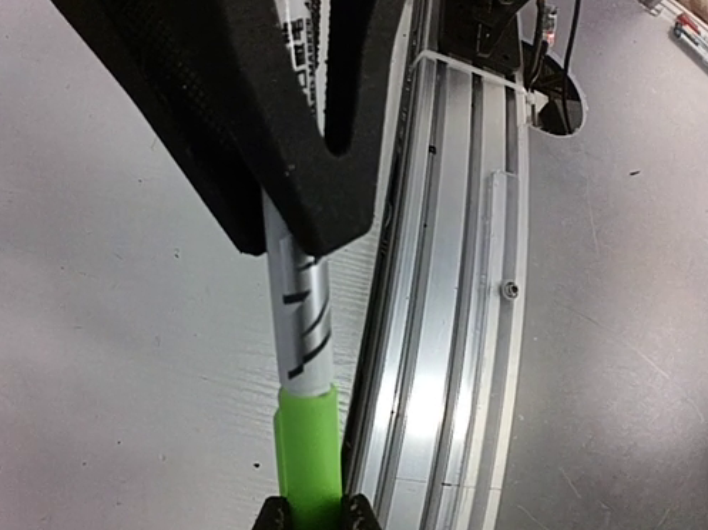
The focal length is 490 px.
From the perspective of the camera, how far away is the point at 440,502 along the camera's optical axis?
0.808 ft

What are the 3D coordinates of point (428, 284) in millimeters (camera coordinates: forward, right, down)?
(282, 43, 11)

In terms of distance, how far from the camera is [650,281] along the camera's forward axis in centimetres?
34.1

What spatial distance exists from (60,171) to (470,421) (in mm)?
282

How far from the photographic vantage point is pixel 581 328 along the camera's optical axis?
30.5 cm

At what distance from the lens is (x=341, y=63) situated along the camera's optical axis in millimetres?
73

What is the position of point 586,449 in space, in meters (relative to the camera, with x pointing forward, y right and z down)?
(0.282, 0.155, 0.121)

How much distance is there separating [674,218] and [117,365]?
44.8 centimetres

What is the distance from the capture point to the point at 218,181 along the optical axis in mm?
74

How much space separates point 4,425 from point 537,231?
13.69 inches

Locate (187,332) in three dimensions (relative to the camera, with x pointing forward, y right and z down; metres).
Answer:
(0.246, -0.088, 0.036)

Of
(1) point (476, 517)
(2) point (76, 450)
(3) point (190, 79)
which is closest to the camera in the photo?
(3) point (190, 79)

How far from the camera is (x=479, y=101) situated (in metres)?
0.34

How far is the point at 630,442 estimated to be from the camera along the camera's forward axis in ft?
0.97

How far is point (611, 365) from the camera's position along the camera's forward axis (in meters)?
0.31

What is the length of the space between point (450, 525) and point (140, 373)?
190mm

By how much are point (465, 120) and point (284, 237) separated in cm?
28.6

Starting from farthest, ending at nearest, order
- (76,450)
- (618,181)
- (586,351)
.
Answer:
1. (618,181)
2. (586,351)
3. (76,450)

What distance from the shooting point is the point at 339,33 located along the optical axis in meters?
0.07

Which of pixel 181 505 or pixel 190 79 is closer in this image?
pixel 190 79

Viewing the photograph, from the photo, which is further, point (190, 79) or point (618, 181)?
point (618, 181)

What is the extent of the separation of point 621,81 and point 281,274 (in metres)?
0.47

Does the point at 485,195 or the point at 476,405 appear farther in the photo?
the point at 485,195
